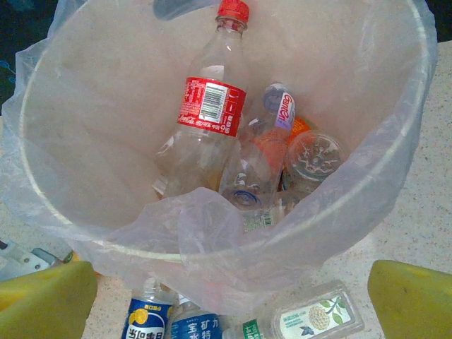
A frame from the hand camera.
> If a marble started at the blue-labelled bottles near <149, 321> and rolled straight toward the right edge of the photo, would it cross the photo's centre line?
yes
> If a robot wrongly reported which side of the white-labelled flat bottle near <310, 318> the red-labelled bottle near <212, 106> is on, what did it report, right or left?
right
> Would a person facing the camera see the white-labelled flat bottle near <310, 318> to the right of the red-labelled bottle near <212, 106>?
no
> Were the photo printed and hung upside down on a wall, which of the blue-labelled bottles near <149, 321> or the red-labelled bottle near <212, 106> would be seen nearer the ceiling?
the blue-labelled bottles
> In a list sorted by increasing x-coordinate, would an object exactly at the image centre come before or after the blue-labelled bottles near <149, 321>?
after
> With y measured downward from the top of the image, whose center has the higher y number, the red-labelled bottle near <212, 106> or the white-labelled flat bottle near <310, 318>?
the white-labelled flat bottle
